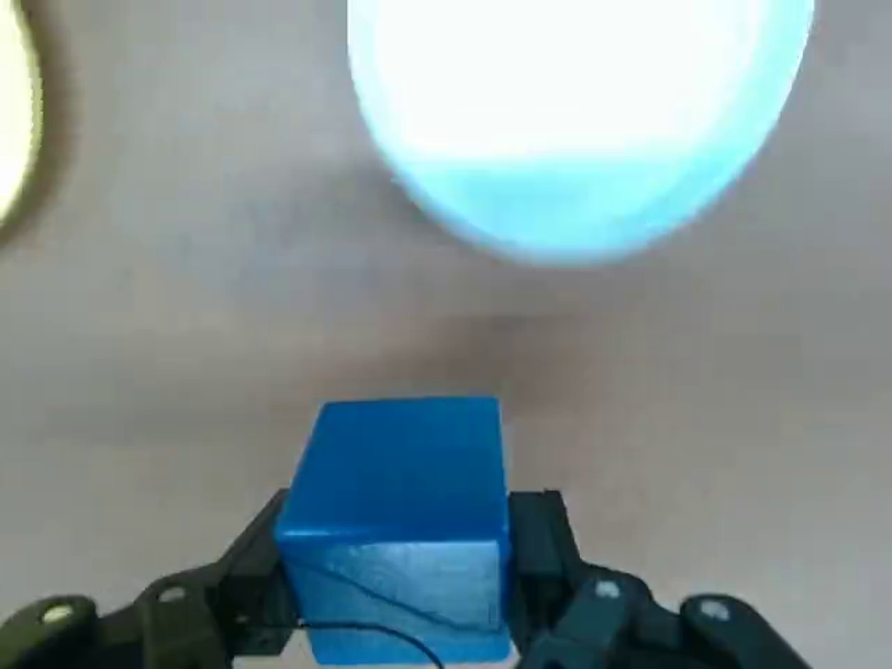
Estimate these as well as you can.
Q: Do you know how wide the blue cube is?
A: Roughly 0.047 m
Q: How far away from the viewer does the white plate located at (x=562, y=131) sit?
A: Roughly 0.247 m
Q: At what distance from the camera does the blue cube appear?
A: Roughly 0.110 m
